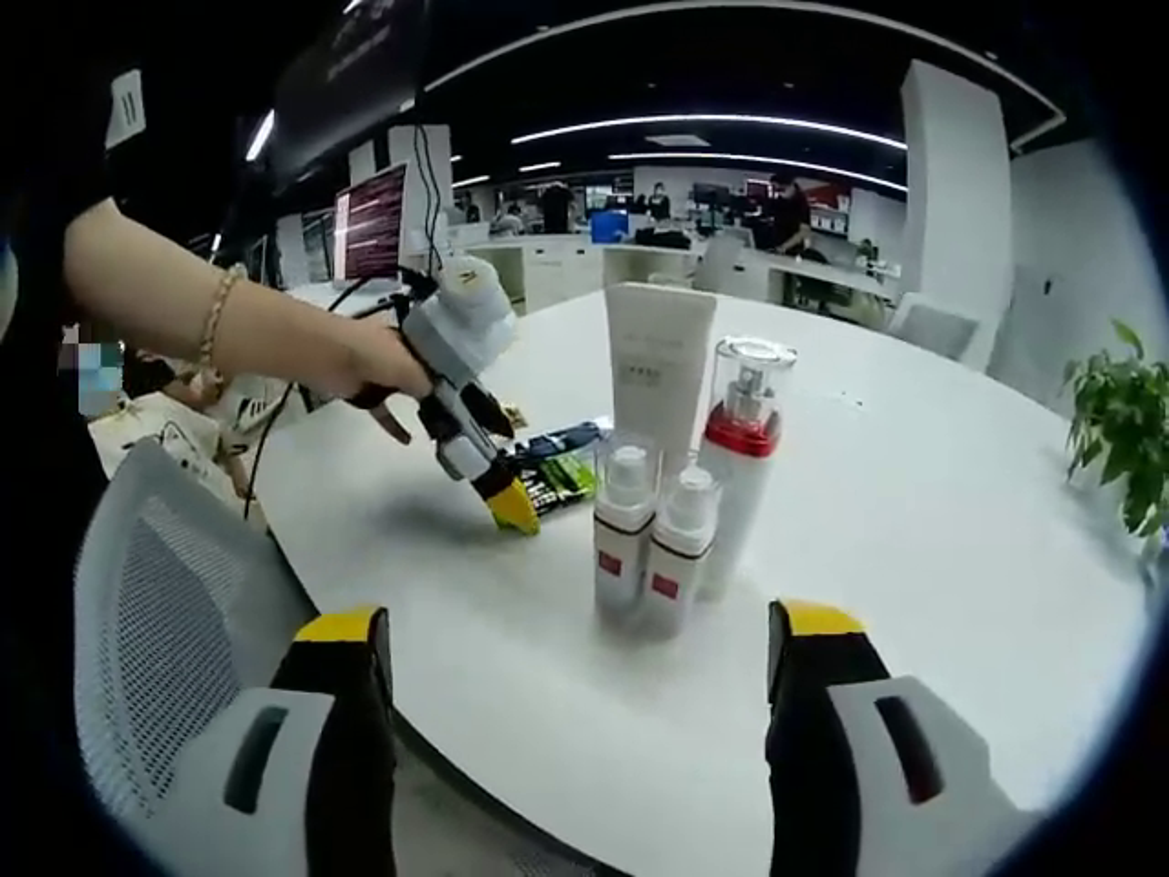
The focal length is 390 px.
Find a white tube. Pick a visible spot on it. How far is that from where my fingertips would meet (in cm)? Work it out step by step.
Where the fingertips would meet: pixel (611, 598), depth ≈ 12.8 cm
White tube: pixel (660, 327), depth ≈ 18.9 cm
Forward = object depth - fingertip depth = 18.9 - 12.8 = 6.1 cm
Right of the fingertips ≈ 3.0 cm
Down from the fingertips ≈ -11.3 cm
Total distance = √(forward² + right² + down²) = √(6.1² + 3.0² + (-11.3)²) = 13.2 cm
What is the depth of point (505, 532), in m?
0.306
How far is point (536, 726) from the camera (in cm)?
17.1
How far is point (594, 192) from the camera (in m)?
4.836
